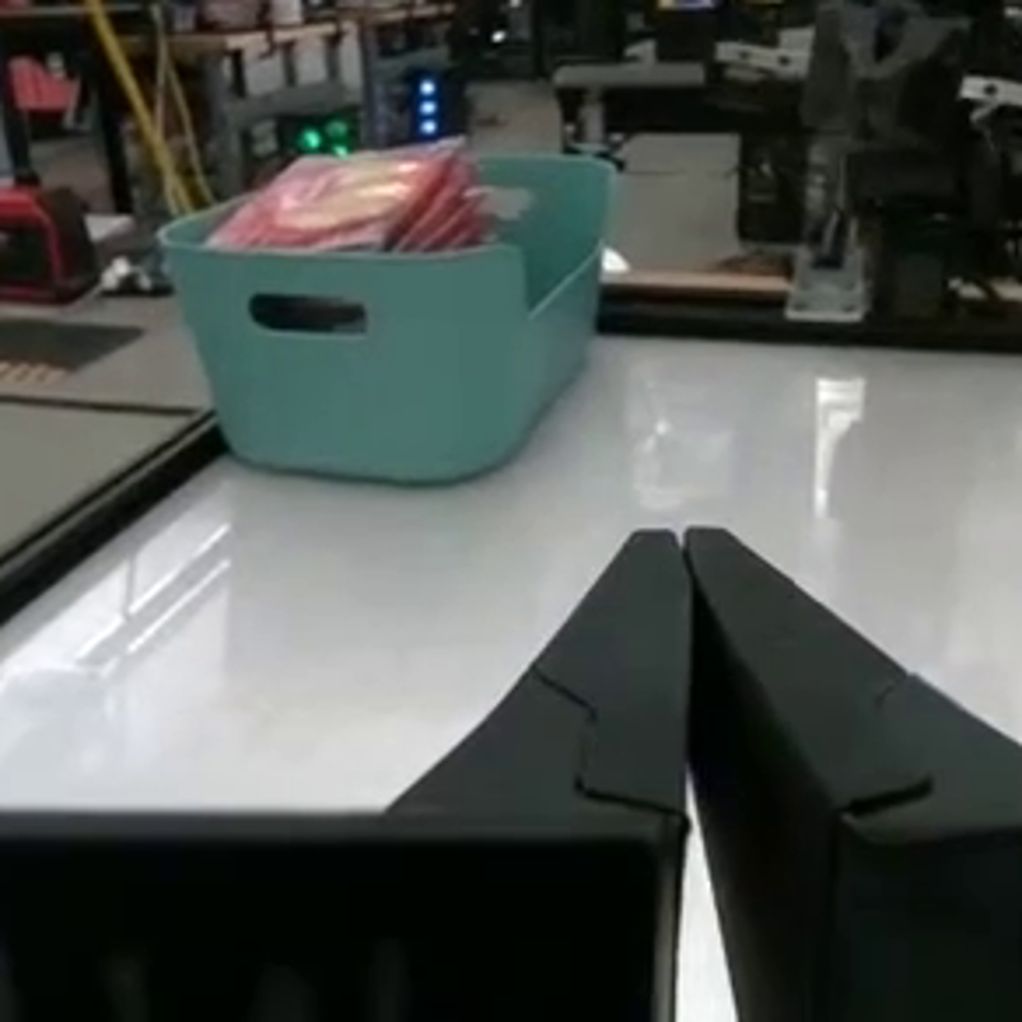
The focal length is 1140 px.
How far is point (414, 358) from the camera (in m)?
0.516
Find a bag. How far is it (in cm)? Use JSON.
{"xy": [15, 229], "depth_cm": 386.3}
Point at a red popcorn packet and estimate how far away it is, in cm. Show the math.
Position in the image: (341, 201)
Opposite edges: (229, 217), (469, 189)
Apparent size = √((469 - 229)² + (217 - 189)²) = 242 px
Actual size ≈ 12.3 cm
Distance = focal length × actual size / apparent size = 1140 × 12.3 / 242 = 57.9 cm
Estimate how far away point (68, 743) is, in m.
0.373
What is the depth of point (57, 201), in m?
3.885
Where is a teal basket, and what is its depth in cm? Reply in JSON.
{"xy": [397, 362], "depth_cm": 51.7}
